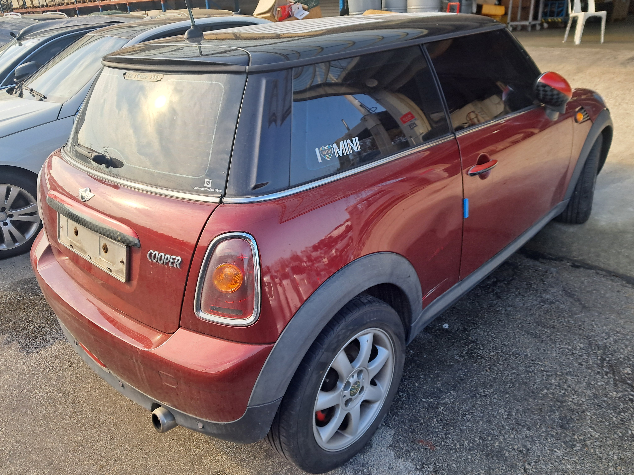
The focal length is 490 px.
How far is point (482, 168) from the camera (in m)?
1.981
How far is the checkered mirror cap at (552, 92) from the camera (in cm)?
234.9
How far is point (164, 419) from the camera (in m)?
1.609
